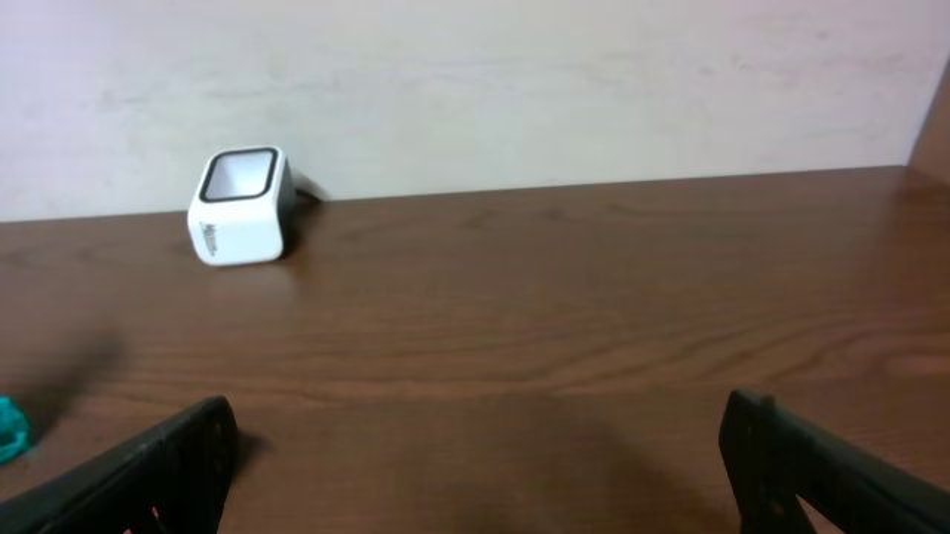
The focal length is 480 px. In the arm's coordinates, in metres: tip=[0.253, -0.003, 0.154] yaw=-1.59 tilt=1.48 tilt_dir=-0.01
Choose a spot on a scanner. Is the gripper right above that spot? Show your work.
Scanner: pixel (238, 206)
Where the gripper would land: below the picture
Gap right in the picture ~ -0.236 m
Gap up in the picture ~ 0.364 m
Picture right, in the arm's axes = (cos(yaw), sin(yaw)) = (cos(-1.59), sin(-1.59)) = (-0.019, -1.000)
Picture up, in the arm's axes = (-sin(yaw), cos(yaw)) = (1.000, -0.019)
Move = gap right * picture right + gap up * picture up = -0.236 * (-0.019, -1.000) + 0.364 * (1.000, -0.019) = (0.368, 0.229) m
New position = tip + move = (0.253, -0.003) + (0.368, 0.229) = (0.621, 0.226) m
Length of the move = sqrt(0.368**2 + 0.229**2) = 0.433 m
Lined up (within 0.02 m)? 0.433 >= 0.02, so no
